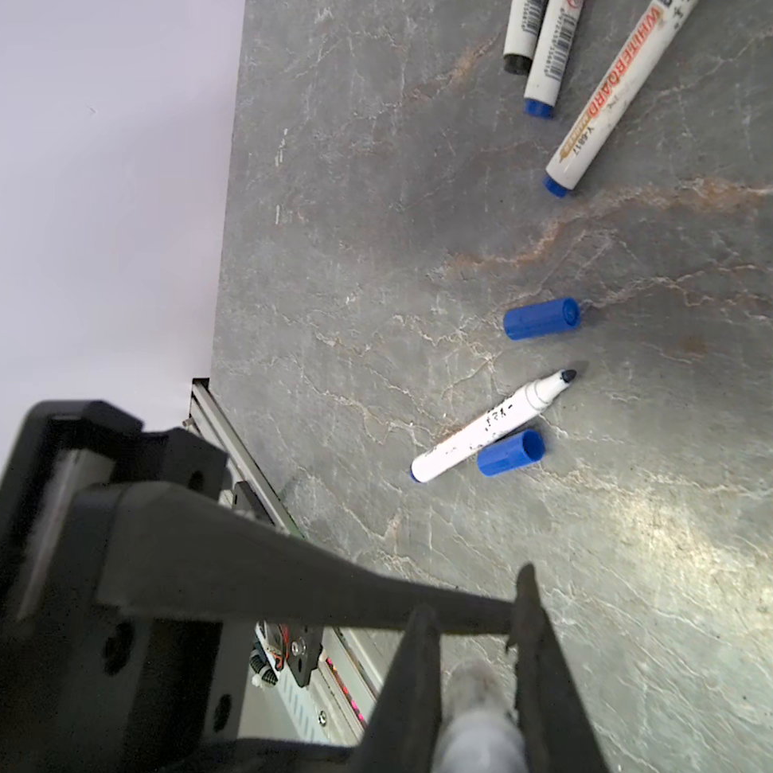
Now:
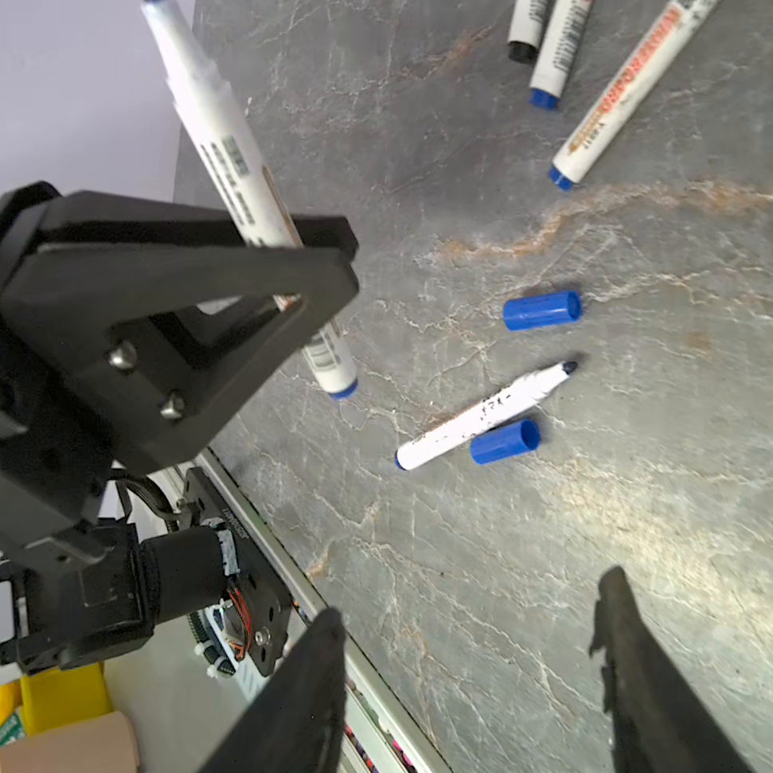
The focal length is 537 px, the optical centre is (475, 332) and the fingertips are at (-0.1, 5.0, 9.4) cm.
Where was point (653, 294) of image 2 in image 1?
[648, 298]
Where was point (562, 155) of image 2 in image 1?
[554, 162]
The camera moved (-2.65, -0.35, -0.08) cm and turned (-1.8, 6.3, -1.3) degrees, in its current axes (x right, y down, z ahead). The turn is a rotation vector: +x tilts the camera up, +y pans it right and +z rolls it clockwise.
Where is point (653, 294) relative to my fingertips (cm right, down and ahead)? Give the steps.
Same point in image 1: (648, 298)
Lens distortion: small
Without the rotation = (648, 298) rotated by (1.8, -6.3, 1.3) degrees = (586, 285)
Shift in x = 586 - 653 = -67 px
Pixels from centre = 586 - 475 = 111 px
Depth = (focal length * move right - pixels from centre * move ahead) / shift = (537 * (-2.65) - 111 * (-0.08)) / (-67) = (-1423.05 - (-8.88)) / (-67) = -1414.17 / (-67) = 21.1 cm
Right of the camera = (x - centre x) * depth / focal length = (653 - 475) * 21.1 / 537 = 7.0 cm
Down from the camera = (y - centre y) * depth / focal length = (294 - 332) * 21.1 / 537 = -1.5 cm
From the fingertips = (right, down, depth) - fingertips = (7.0, -1.5, 21.1) - (-0.1, 5.0, 9.4) = (7.1, -6.5, 11.7) cm
Between the fingers? no
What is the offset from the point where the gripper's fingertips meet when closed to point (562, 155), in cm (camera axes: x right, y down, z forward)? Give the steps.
Same point in image 1: (554, 162)
Lens distortion: small
Without the rotation = (554, 162) rotated by (1.8, -6.3, 1.3) degrees = (499, 146)
Shift in x = 499 - 562 = -63 px
Pixels from centre = 499 - 475 = 24 px
Depth = (focal length * move right - pixels from centre * move ahead) / shift = (537 * (-2.65) - 24 * (-0.08)) / (-63) = (-1423.05 - (-1.92)) / (-63) = -1421.13 / (-63) = 22.6 cm
Right of the camera ~ 3.6 cm
Down from the camera ~ -6.9 cm
From the fingertips = (right, down, depth) - fingertips = (3.6, -6.9, 22.6) - (-0.1, 5.0, 9.4) = (3.7, -11.9, 13.2) cm
Between the fingers? no
